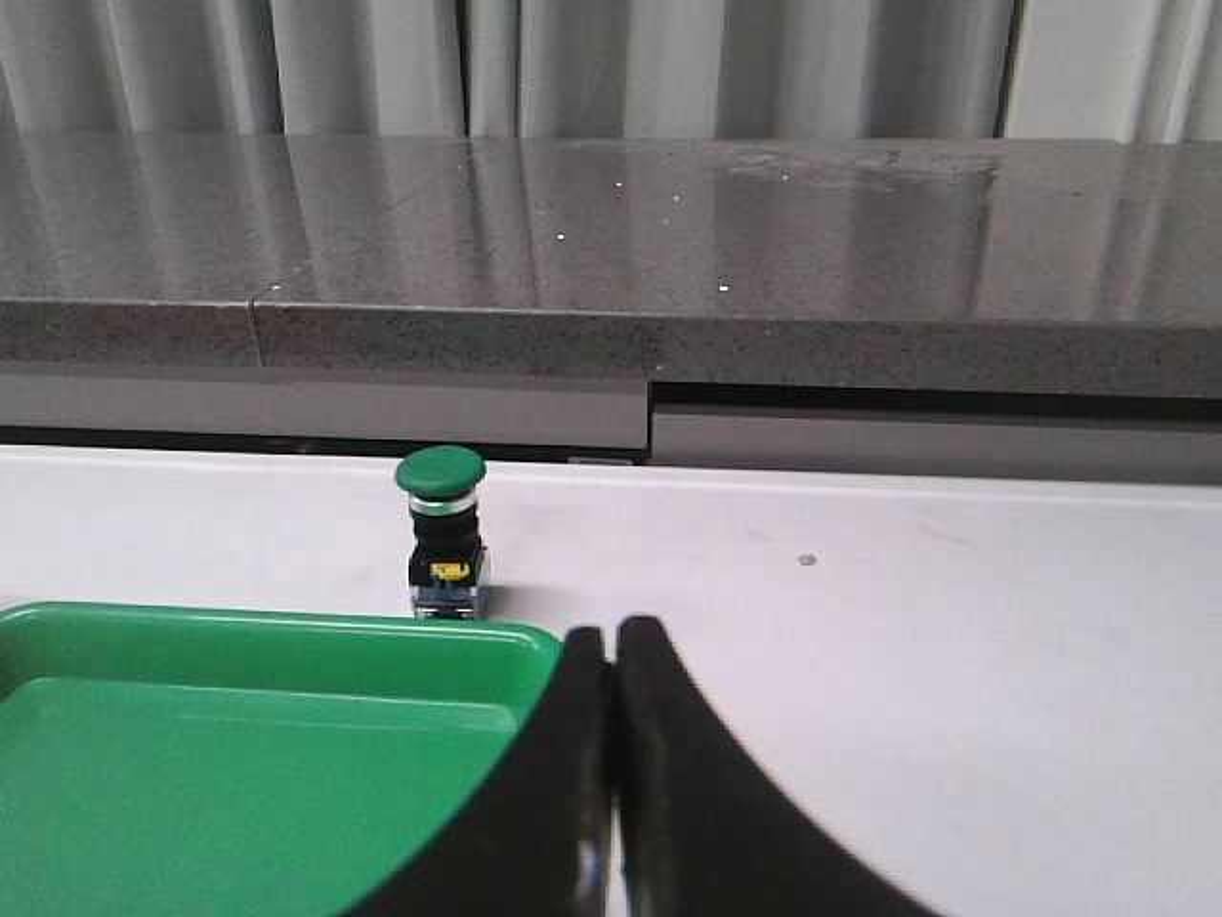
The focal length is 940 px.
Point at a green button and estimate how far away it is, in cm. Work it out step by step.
Position in the image: (434, 472)
Edges: (396, 479), (484, 464)
Apparent span = sqrt((484 - 396)^2 + (479 - 464)^2) = 89 px
Actual span ≈ 3.7 cm
Distance = focal length * actual span / apparent span = 940 * 3.7 / 89 = 39.1 cm
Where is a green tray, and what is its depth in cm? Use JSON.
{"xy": [205, 763], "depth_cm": 35.0}
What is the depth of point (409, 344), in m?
0.529
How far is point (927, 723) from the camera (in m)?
0.368
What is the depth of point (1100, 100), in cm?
99.0
